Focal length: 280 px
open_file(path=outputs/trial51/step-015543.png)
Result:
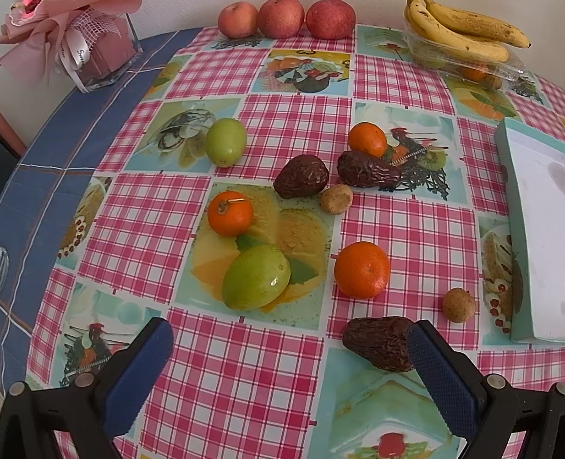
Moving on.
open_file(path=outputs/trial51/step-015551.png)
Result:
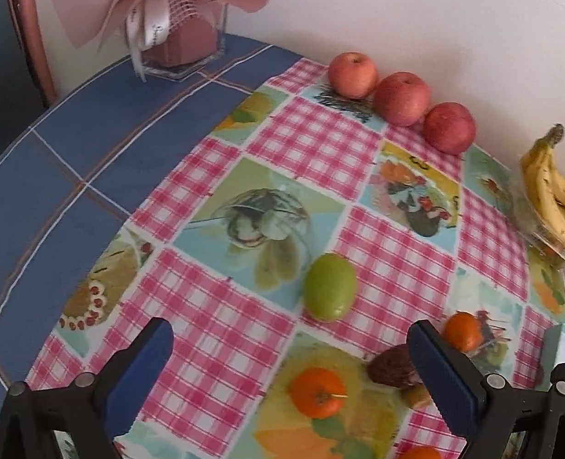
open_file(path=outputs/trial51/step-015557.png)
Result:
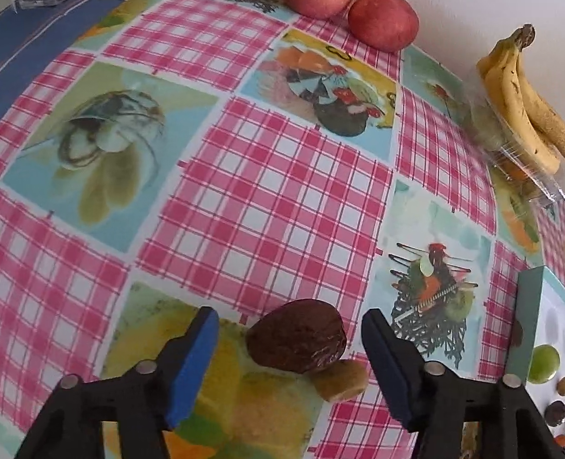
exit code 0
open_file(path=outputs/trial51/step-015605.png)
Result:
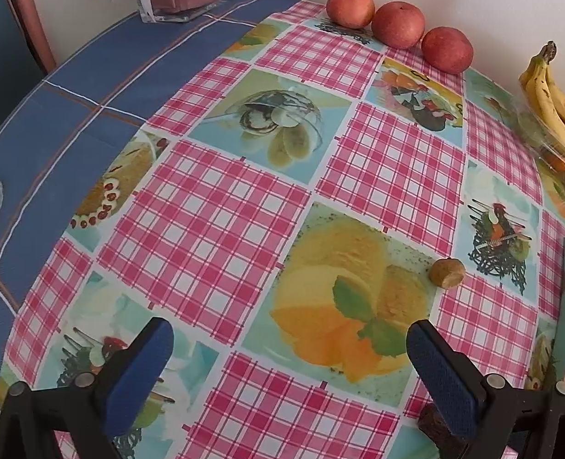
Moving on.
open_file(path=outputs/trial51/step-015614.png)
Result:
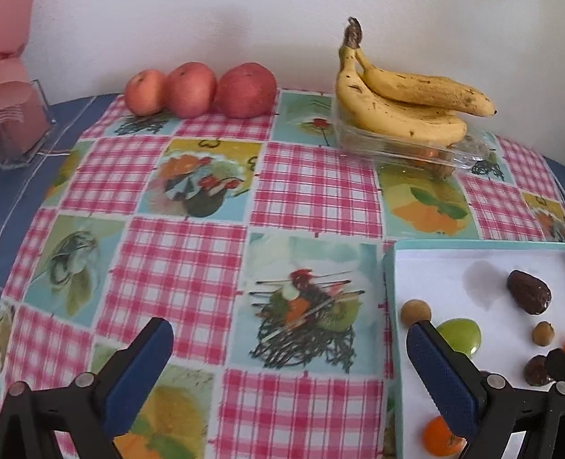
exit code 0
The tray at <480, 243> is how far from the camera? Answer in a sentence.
Its depth is about 21.2 cm.
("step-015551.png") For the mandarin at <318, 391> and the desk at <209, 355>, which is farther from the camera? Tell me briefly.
The desk, I'd say.
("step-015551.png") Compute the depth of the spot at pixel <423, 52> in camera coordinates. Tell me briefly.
Roughly 31.7 cm.
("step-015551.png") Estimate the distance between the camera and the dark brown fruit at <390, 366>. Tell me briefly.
Depth: 17.1 cm.
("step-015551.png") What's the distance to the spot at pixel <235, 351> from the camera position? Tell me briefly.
18.6 cm from the camera.
